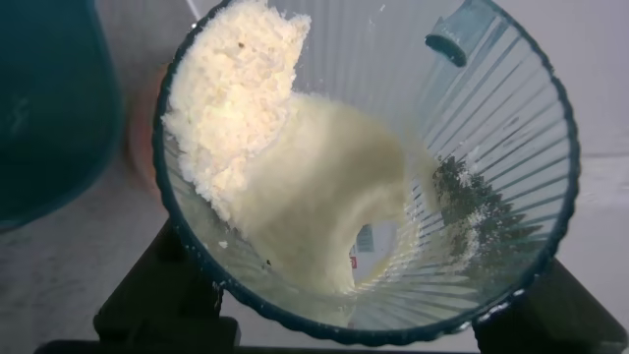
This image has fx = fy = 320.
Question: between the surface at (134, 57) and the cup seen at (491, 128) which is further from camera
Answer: surface at (134, 57)

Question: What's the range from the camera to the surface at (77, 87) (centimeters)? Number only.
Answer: 17.9

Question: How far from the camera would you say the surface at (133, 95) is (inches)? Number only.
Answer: 11.2

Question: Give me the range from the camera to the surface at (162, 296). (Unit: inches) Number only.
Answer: 2.7

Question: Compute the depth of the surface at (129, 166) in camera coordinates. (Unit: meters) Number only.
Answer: 0.280

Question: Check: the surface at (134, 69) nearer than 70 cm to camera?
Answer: Yes.

